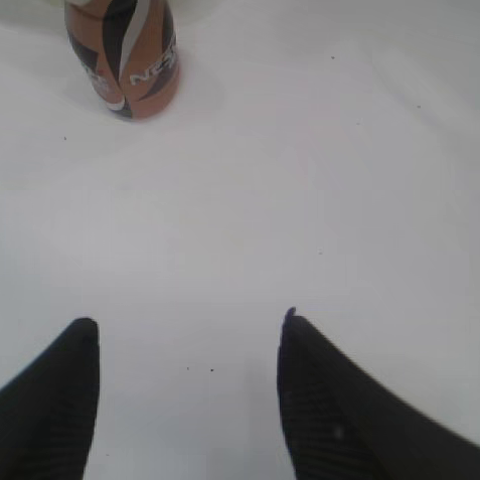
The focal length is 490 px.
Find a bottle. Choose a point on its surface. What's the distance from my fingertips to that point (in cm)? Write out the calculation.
Where the fingertips would meet: at (188, 352), depth ≈ 12.0 cm
Bottle: at (122, 36), depth ≈ 24.1 cm
Ahead = object depth - fingertip depth = 24.1 - 12.0 = 12.1 cm
Right of the fingertips ≈ -3.0 cm
Down from the fingertips ≈ -12.1 cm
Total distance = √(ahead² + right² + down²) = √(12.1² + (-3.0)² + (-12.1)²) = 17.4 cm
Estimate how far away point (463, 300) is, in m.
0.306
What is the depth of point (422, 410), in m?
0.298
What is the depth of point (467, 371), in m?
0.300
